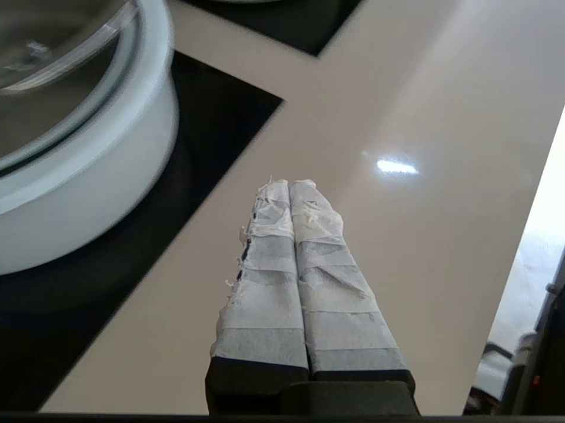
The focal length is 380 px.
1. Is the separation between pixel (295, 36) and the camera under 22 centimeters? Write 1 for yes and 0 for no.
0
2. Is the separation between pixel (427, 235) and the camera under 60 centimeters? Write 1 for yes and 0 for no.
1
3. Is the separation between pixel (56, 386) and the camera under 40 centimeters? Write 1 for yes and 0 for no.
1
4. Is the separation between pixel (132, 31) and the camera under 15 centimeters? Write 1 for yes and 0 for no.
0
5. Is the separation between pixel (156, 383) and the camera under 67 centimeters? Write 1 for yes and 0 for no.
1
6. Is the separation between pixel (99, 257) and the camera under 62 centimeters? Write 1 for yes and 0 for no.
1
